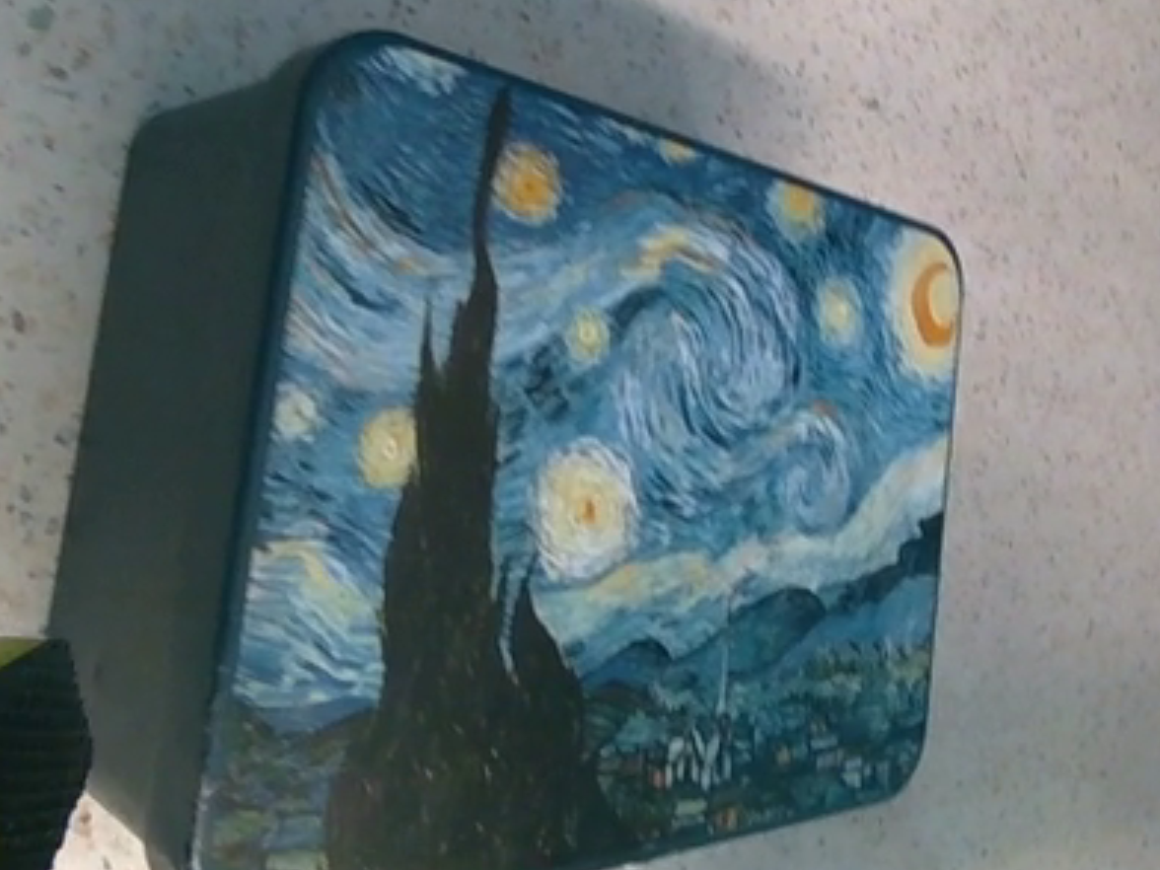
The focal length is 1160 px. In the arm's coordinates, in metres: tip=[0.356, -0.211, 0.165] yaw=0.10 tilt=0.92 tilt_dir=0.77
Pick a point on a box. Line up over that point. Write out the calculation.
Box: pixel (596, 519)
Spot straight below the gripper: (188, 559)
Offset right in the image ≈ 0.067 m
Offset up in the image ≈ -0.001 m
Image right, in the arm's axes = (cos(yaw), sin(yaw)) = (cos(0.10), sin(0.10)) = (0.995, 0.100)
Image up, in the arm's axes = (-sin(yaw), cos(yaw)) = (-0.100, 0.995)
Move = offset right × image right + offset up × image up = 0.067 × (0.995, 0.100) + (-0.001) × (-0.100, 0.995) = (0.067, 0.006) m
New position = tip + move = (0.356, -0.211) + (0.067, 0.006) = (0.423, -0.205) m
Length of the move = √(0.067² + 0.006²) = 0.067 m
Lined up before the move (within 0.02 m)? 0.067 ≥ 0.02, so no
